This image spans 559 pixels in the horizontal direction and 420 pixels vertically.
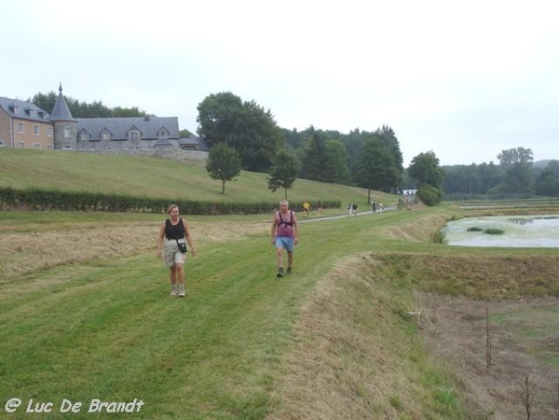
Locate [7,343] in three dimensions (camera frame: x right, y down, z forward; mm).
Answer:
(-3900, 1906, 7902)

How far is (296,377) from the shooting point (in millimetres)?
7355

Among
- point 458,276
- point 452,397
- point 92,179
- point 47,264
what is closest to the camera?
point 452,397

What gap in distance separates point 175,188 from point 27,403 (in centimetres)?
5489

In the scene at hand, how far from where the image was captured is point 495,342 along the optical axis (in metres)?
13.4

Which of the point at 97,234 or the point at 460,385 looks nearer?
the point at 460,385

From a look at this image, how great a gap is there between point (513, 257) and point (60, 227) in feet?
57.4

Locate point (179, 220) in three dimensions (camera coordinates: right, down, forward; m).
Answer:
(-2.09, 0.22, 11.48)

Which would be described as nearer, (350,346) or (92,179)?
(350,346)

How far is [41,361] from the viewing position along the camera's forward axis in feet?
23.6

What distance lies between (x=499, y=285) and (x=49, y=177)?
36.2 m

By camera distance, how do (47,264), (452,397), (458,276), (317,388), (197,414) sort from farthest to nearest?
(458,276), (47,264), (452,397), (317,388), (197,414)

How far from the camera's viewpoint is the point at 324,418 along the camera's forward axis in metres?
6.52

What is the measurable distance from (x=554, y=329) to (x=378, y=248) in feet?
27.2

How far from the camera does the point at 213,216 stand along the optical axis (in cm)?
4156

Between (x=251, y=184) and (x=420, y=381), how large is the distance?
68.5 metres

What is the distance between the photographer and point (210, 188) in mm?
66812

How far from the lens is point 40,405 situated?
5902 mm

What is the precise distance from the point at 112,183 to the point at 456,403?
150ft

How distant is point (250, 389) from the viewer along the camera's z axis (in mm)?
6641

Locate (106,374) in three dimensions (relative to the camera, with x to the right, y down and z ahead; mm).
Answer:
(-2141, 2037, 6816)

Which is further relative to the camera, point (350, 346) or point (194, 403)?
point (350, 346)

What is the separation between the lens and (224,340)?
27.6 ft
